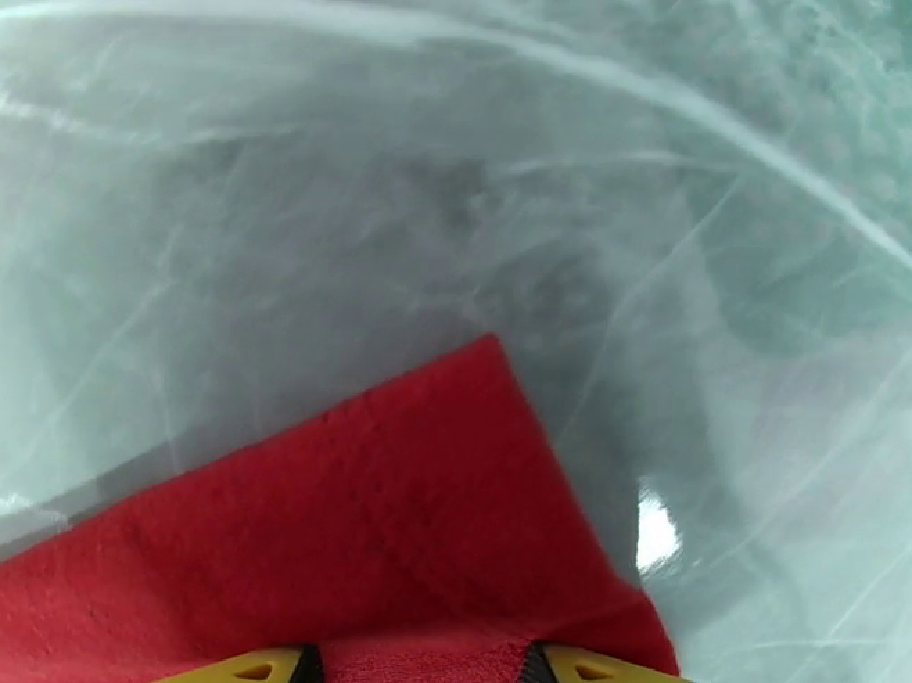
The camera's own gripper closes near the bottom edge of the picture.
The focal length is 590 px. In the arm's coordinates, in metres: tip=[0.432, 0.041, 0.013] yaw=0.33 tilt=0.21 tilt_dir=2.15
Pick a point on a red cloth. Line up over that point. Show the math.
Red cloth: at (408, 535)
Where the gripper would land: (437, 660)
Offset right in the picture ~ -0.005 m
Offset up in the picture ~ 0.026 m
Picture right, in the arm's axes = (cos(yaw), sin(yaw)) = (cos(0.33), sin(0.33)) = (0.946, 0.324)
Picture up, in the arm's axes = (-sin(yaw), cos(yaw)) = (-0.324, 0.946)
Move = offset right * picture right + offset up * picture up = -0.005 * (0.946, 0.324) + 0.026 * (-0.324, 0.946) = (-0.013, 0.023) m
Target = tip + move = (0.432, 0.041) + (-0.013, 0.023) = (0.419, 0.064) m
Distance to move = sqrt((-0.013)**2 + 0.023**2) = 0.026 m
Lined up before the move (within 0.02 m)? 0.026 >= 0.02, so no
